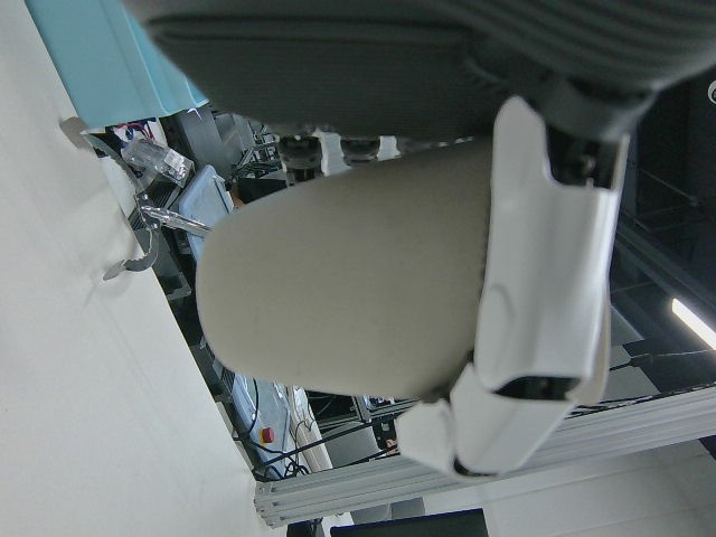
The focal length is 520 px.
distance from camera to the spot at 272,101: 8.9 cm
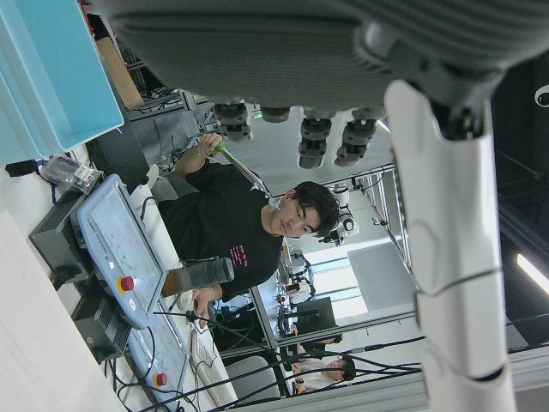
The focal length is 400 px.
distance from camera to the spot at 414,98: 7.3 cm
